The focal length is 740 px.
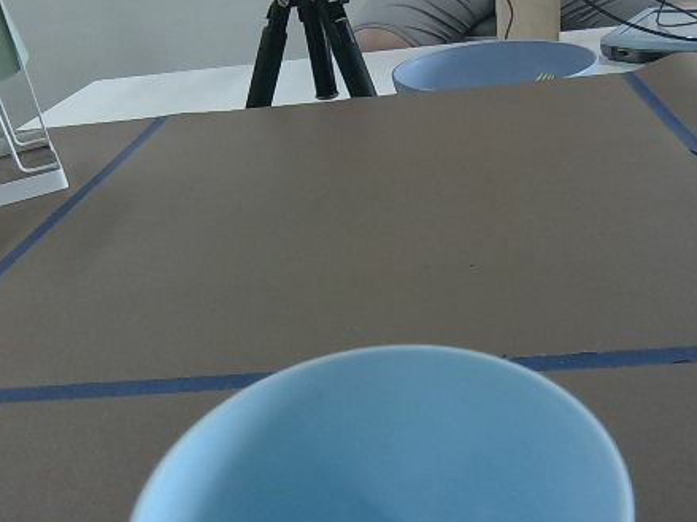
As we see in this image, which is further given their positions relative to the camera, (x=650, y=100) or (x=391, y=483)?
(x=650, y=100)

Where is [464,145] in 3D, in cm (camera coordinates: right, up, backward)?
(7.9, 7.9, -50.4)

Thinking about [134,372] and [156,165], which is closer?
[134,372]

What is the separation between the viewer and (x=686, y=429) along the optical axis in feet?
0.768

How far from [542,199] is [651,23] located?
2.620ft

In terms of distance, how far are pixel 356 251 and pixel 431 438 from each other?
0.784 ft

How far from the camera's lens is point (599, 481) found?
0.123 meters

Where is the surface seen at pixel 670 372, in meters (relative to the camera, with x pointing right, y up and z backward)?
(0.117, -0.040, -0.260)

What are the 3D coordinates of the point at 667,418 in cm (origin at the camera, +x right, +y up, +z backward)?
(10.7, -5.3, -24.0)

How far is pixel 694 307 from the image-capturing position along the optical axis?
295mm

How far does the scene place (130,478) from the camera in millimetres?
254

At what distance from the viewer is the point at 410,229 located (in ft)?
1.308

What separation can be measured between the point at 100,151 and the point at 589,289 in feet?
1.392

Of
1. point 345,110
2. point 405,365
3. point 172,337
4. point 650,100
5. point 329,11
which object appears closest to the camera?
point 405,365

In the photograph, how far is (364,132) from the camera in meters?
0.558

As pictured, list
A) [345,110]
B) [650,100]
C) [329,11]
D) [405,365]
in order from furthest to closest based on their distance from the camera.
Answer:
[329,11] > [345,110] > [650,100] > [405,365]

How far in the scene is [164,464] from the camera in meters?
0.129

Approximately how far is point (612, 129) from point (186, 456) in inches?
17.12

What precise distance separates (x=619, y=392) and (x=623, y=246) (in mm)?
113

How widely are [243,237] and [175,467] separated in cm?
29.3

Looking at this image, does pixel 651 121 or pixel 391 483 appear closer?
pixel 391 483

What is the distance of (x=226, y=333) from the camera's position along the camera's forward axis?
0.329m

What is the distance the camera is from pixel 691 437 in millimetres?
230
